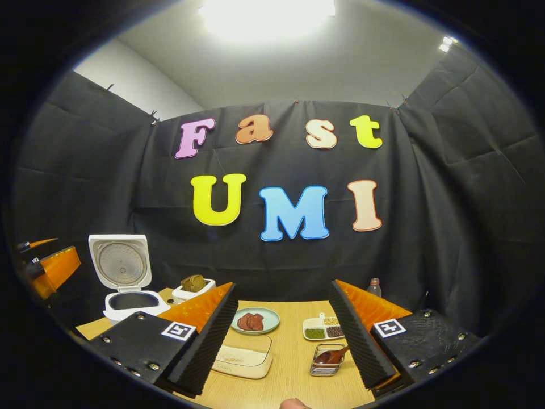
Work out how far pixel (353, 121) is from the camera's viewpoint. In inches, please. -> I'd estimate 39 inches.
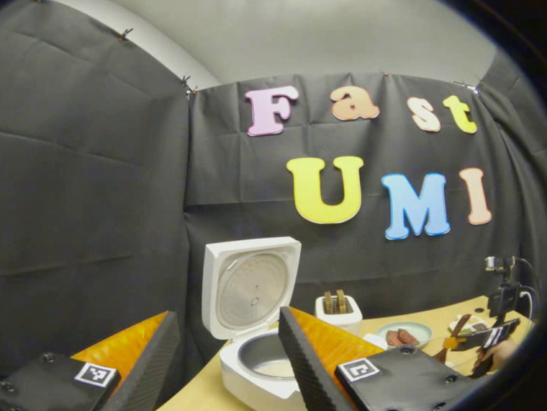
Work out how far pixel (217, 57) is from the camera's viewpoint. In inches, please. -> I'd estimate 91 inches.
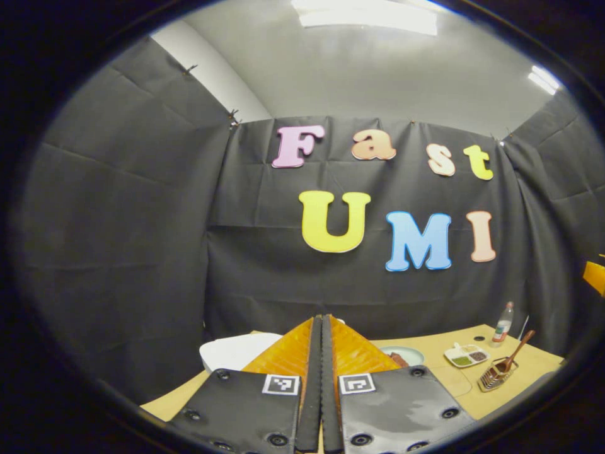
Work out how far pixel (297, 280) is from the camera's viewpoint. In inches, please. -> I'd estimate 36 inches.
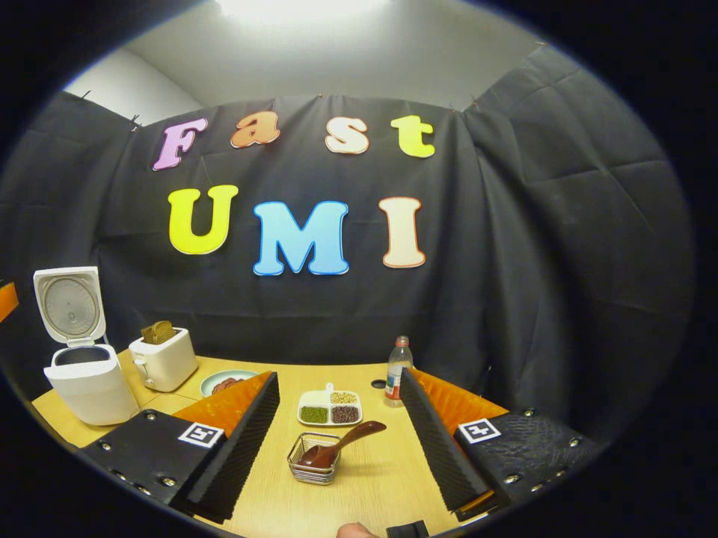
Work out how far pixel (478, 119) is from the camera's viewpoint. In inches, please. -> I'd estimate 35 inches.
